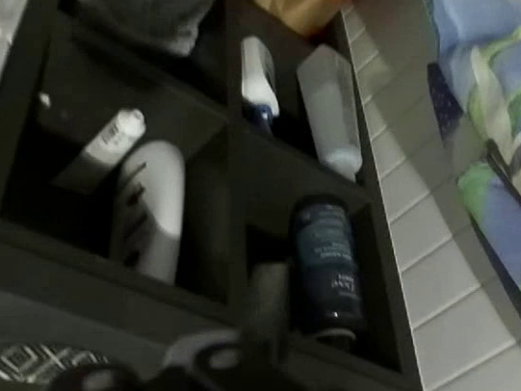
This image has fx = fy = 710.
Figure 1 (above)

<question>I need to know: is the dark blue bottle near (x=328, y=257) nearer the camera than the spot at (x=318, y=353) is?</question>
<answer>No</answer>
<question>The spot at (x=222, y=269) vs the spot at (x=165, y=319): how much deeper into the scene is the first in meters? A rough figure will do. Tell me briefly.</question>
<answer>Close to 0.13m.</answer>
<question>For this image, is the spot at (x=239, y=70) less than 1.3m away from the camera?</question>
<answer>Yes</answer>
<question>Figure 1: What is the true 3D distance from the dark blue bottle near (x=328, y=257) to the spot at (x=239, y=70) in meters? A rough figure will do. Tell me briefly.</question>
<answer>roughly 0.26m</answer>
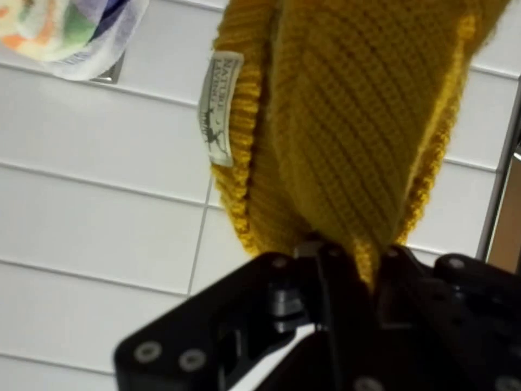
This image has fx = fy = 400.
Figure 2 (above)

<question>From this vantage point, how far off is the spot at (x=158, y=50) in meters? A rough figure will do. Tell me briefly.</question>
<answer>Looks like 0.30m.</answer>
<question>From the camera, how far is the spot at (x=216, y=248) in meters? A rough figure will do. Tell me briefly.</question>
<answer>Close to 0.32m.</answer>
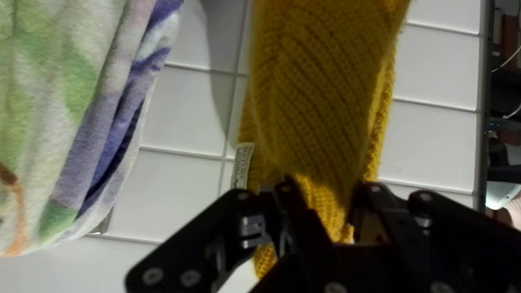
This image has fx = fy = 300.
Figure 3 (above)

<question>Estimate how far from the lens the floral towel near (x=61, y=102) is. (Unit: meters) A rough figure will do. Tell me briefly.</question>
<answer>I'd say 0.15m.</answer>
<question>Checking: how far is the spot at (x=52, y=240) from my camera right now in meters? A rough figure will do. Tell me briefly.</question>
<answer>Somewhere near 0.18m.</answer>
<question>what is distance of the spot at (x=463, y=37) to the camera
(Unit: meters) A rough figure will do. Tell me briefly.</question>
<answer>Somewhere near 0.28m.</answer>
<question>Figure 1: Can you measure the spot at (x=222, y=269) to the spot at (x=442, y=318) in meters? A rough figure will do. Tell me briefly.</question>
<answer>approx 0.23m</answer>
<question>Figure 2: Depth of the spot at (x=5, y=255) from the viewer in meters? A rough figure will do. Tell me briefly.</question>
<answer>Depth: 0.32m.</answer>
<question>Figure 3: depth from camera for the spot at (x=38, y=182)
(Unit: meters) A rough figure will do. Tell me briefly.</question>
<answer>About 0.15m from the camera.</answer>
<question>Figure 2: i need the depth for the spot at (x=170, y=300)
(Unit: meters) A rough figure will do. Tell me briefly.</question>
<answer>Its depth is about 0.32m.</answer>
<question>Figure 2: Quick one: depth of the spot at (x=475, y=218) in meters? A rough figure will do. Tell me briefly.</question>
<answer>Roughly 0.31m from the viewpoint.</answer>
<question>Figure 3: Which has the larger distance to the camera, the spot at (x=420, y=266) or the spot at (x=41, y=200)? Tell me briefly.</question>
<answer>My answer is the spot at (x=41, y=200).</answer>
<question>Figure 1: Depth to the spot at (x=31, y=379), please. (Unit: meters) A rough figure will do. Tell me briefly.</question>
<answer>I'd estimate 0.49m.</answer>
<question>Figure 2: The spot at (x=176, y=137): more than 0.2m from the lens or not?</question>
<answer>Yes</answer>
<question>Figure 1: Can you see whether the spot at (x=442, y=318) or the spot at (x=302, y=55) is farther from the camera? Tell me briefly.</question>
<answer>I think the spot at (x=302, y=55).</answer>
